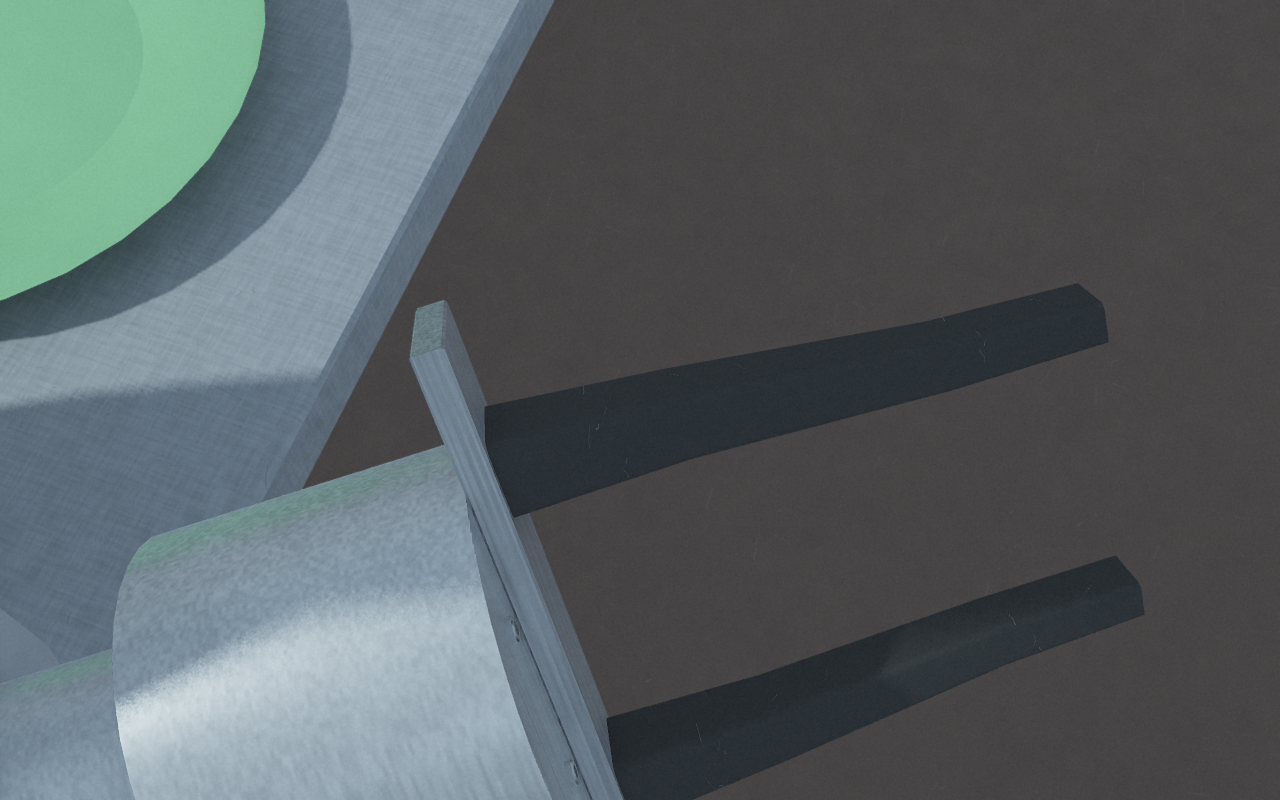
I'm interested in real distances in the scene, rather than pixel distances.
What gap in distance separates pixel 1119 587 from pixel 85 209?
1.180ft

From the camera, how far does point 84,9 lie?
0.490 meters

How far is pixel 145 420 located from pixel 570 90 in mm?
1297

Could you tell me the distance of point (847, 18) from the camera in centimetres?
170.5

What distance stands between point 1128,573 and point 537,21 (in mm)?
361

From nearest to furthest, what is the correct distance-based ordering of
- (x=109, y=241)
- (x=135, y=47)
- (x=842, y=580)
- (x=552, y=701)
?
1. (x=552, y=701)
2. (x=109, y=241)
3. (x=135, y=47)
4. (x=842, y=580)

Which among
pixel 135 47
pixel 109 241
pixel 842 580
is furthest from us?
pixel 842 580

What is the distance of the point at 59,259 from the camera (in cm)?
42.1

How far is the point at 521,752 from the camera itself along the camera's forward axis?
0.674 ft

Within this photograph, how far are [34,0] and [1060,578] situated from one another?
441mm

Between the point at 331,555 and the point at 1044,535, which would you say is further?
the point at 1044,535

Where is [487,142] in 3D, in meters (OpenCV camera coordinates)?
(-0.194, -0.328, 1.608)

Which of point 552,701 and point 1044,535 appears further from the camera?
point 1044,535

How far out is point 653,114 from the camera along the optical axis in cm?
163.1

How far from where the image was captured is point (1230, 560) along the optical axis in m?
1.374

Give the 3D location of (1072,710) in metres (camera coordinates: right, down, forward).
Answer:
(0.445, 0.320, 1.301)

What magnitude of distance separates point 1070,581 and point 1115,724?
1153mm

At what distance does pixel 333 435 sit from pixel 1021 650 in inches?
49.16

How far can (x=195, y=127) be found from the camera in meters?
0.449

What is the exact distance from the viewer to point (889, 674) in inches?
9.84

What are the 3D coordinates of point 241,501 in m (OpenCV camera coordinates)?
(-0.128, 0.033, 0.406)

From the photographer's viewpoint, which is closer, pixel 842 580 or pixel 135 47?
pixel 135 47

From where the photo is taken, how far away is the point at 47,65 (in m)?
0.478
